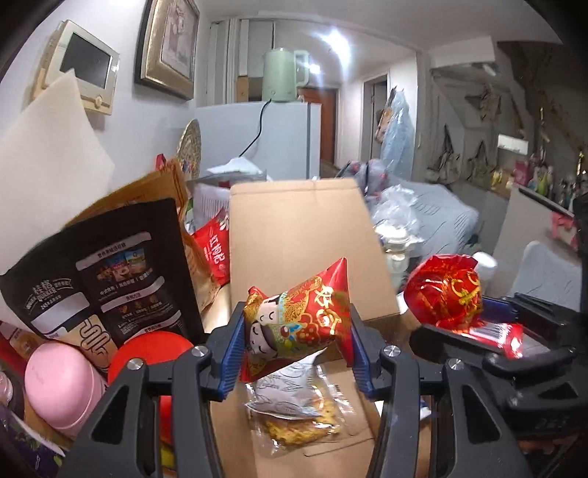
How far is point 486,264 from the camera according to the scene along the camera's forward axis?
0.211m

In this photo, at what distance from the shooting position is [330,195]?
1.217 feet

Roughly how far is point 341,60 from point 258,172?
8.646ft

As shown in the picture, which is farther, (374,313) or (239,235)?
(239,235)

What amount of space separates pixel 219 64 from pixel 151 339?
61.59 inches

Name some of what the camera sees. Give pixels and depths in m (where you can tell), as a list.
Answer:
- red lid [151, 353]: 0.153 m
- open cardboard box [294, 235]: 0.325 m
- pink container [61, 382]

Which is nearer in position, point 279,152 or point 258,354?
point 258,354

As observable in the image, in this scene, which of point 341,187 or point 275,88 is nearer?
point 341,187

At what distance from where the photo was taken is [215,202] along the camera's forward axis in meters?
0.420

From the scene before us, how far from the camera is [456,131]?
149.0 cm

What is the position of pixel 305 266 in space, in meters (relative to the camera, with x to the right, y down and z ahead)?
(0.017, 0.024, 0.303)

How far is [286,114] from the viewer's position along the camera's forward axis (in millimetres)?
761

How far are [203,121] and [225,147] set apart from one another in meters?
0.145

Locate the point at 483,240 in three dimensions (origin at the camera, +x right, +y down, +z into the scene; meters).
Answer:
(1.700, -0.076, 1.472)

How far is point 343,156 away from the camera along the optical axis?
3358 millimetres

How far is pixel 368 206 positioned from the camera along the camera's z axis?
636mm

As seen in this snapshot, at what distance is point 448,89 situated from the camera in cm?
128.8

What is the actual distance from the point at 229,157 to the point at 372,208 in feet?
1.847
